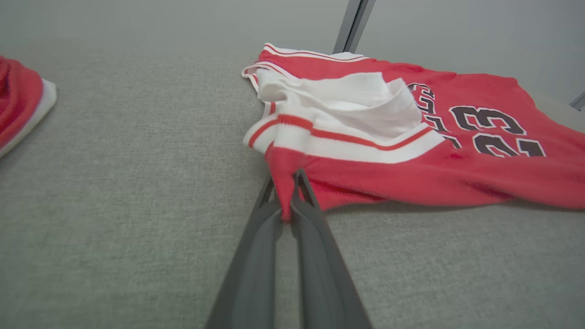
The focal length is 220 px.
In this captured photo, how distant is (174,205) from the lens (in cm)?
12.2

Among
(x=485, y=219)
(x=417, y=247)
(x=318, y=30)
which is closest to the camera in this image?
(x=417, y=247)

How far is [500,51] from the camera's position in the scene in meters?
0.657

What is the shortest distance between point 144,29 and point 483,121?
654 mm

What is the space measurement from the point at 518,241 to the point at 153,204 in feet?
0.769

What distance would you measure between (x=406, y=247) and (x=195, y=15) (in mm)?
594

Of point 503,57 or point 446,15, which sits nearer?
point 446,15

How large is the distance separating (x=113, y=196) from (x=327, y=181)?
0.116 meters

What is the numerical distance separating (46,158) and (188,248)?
0.355 feet

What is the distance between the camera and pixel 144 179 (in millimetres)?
129

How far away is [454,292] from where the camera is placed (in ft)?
0.388

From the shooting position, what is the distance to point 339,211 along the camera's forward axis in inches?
5.38

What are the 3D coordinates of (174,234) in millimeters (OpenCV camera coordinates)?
(-60, 38, 112)

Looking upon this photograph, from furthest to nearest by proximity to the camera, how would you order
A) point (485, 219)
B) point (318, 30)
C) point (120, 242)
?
point (318, 30) → point (485, 219) → point (120, 242)

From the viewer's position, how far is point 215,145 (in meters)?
0.155

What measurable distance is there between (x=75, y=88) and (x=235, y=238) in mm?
190

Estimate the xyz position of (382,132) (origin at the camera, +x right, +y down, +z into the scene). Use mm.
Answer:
(60, -18, 150)

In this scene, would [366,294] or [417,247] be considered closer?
[366,294]

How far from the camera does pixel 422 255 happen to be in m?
0.128

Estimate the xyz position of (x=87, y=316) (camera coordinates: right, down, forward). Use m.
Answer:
(-0.085, 0.065, 0.087)

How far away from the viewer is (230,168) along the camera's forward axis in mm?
144

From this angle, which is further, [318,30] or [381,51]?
[381,51]

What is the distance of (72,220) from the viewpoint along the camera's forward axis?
0.355ft
